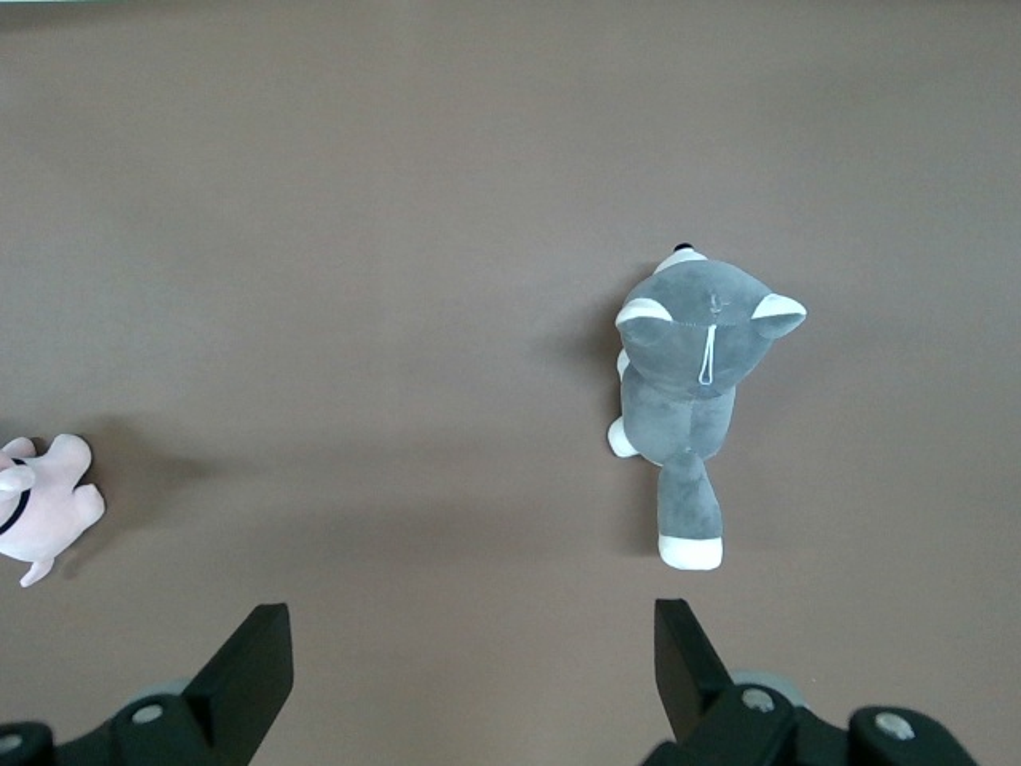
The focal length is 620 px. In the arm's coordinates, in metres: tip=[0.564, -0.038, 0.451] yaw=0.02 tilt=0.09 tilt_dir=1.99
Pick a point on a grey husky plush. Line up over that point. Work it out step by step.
Grey husky plush: pixel (699, 323)
Spot straight below the gripper: (516, 430)
Gap right in the image ≈ 0.140 m
Gap up in the image ≈ 0.094 m
Image right, in the arm's axes = (cos(yaw), sin(yaw)) = (cos(0.02), sin(0.02)) = (1.000, 0.020)
Image up, in the arm's axes = (-sin(yaw), cos(yaw)) = (-0.020, 1.000)
Move = gap right × image right + gap up × image up = 0.140 × (1.000, 0.020) + 0.094 × (-0.020, 1.000) = (0.138, 0.097) m
Goal = tip + move = (0.564, -0.038) + (0.138, 0.097) = (0.702, 0.059) m
Length of the move = √(0.138² + 0.097²) = 0.169 m
Lined up before moving (within 0.02 m)? 0.169 ≥ 0.02, so no
